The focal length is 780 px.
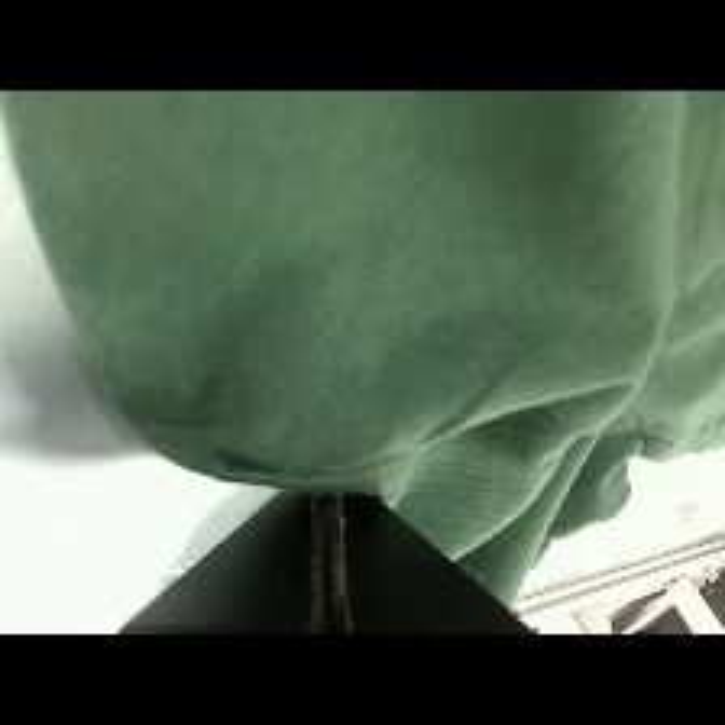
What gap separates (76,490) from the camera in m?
0.133

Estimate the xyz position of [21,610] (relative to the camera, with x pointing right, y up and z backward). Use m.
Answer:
(-0.063, -0.047, -0.154)

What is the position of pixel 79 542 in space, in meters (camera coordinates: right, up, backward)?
(-0.048, -0.031, -0.146)

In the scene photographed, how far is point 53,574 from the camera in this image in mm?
150

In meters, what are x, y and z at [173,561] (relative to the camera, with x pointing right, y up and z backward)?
(-0.036, -0.040, -0.168)

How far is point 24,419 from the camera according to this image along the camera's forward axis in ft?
0.375

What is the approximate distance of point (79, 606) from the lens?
0.164 m

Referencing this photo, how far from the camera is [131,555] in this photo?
0.157m

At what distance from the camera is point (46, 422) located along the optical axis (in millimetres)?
117

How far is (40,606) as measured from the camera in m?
0.157

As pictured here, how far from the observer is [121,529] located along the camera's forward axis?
149 mm

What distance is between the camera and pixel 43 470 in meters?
0.125
